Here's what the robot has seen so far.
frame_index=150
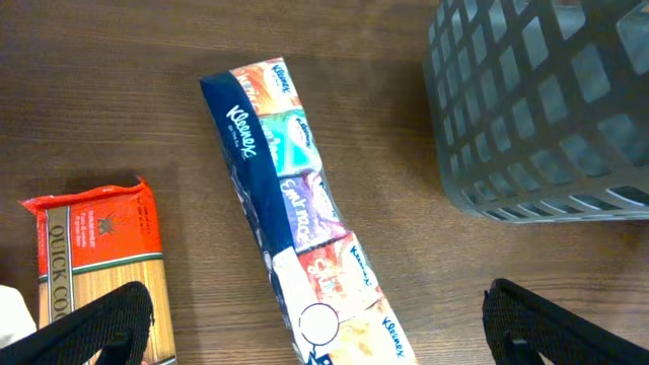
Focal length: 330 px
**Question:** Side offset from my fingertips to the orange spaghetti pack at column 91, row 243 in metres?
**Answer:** left 0.170 m

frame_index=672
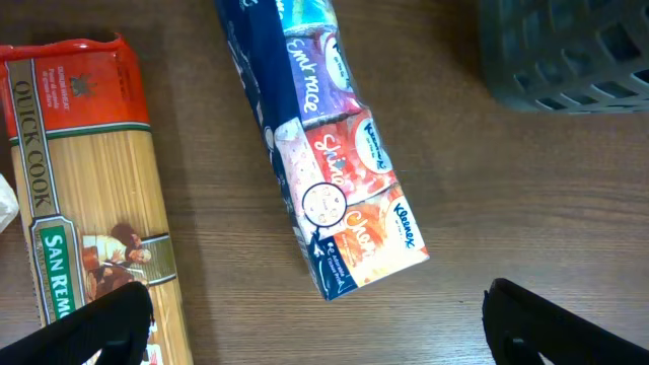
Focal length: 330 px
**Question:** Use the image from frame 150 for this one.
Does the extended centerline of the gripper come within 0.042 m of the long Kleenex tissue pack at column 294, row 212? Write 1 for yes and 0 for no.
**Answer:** 0

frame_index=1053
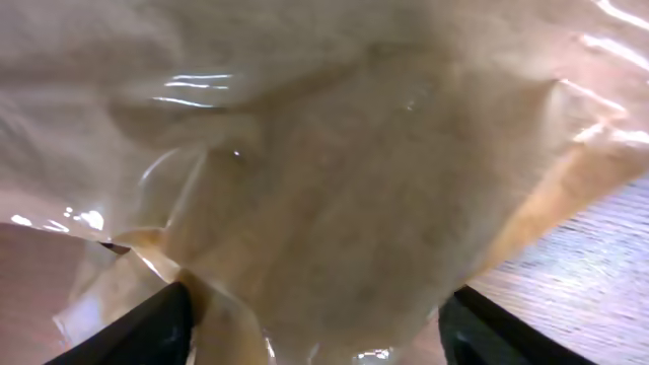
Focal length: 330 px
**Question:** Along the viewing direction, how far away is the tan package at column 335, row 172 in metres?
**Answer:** 0.088 m

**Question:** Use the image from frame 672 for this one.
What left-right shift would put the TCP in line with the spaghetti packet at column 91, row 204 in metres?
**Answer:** left 0.148 m

